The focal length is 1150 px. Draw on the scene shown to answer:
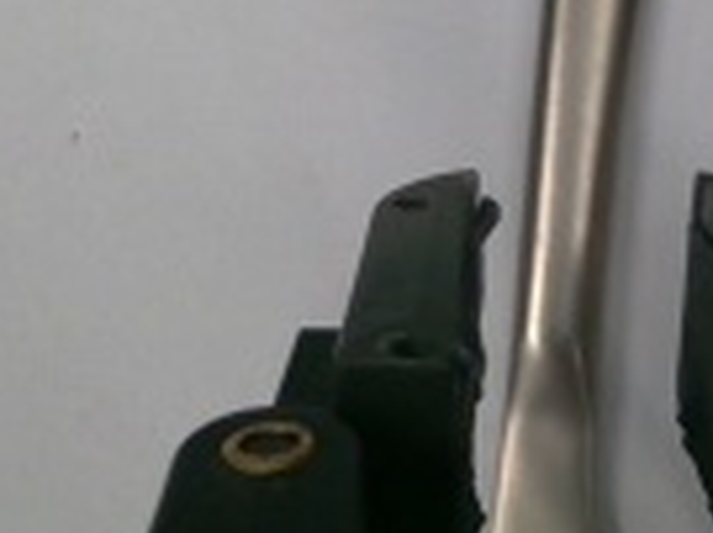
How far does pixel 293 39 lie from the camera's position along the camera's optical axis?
0.154 metres

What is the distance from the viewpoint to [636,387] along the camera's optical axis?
14.1 cm

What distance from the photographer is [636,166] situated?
0.142 meters

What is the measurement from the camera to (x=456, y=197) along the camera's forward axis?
0.299 ft

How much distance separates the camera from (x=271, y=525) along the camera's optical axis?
0.207ft

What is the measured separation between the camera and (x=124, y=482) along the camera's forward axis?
0.507 ft

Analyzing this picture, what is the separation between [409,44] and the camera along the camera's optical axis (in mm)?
150

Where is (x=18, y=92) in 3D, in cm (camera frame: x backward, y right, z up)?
(-16.2, -4.6, 2.4)

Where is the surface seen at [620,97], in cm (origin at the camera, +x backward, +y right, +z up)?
(-14.2, 3.4, 2.2)

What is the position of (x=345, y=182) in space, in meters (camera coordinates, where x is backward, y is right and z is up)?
(-0.151, -0.001, 0.011)

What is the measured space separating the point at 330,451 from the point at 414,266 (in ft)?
0.059

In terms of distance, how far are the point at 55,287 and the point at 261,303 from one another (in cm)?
2.9

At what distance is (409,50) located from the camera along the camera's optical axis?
15.0 cm

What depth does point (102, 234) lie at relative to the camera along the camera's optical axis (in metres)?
0.158

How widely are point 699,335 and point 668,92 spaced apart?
55 mm
